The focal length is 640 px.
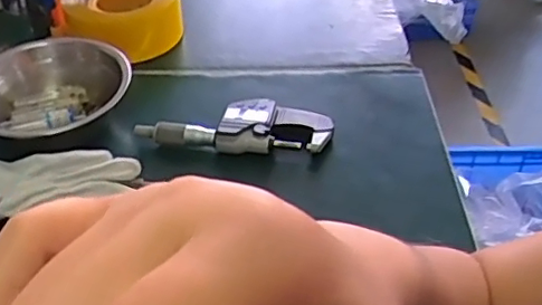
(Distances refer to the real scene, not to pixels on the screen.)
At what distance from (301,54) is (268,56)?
32 millimetres

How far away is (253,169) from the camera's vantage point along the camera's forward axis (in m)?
0.52

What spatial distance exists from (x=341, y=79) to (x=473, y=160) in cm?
59.2

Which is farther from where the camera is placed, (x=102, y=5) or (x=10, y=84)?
(x=102, y=5)

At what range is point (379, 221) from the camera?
0.47 m

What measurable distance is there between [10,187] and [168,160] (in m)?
0.12

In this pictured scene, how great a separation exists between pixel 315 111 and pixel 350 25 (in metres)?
0.15

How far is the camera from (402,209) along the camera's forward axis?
0.47 m

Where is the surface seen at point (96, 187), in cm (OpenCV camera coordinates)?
(-12.9, 2.5, 48.0)

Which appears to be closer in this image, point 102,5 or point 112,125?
point 112,125

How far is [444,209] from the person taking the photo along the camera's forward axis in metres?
0.47

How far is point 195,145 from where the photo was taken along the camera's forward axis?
20.53 inches

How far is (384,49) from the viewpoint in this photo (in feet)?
2.06

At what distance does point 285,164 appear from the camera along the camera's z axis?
518 mm

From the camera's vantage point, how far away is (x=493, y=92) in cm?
168.4

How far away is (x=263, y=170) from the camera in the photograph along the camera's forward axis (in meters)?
0.52

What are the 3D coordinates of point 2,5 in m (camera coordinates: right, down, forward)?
(-0.287, -0.158, 0.690)

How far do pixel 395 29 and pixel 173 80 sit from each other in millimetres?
236

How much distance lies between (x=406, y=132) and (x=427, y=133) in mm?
18

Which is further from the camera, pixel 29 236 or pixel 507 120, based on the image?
pixel 507 120

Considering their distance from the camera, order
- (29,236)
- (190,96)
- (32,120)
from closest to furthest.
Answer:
1. (29,236)
2. (32,120)
3. (190,96)

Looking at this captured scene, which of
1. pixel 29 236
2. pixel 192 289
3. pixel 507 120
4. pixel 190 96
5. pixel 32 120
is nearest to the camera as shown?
pixel 192 289

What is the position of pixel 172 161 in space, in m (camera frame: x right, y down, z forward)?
(-0.080, 0.007, 0.529)
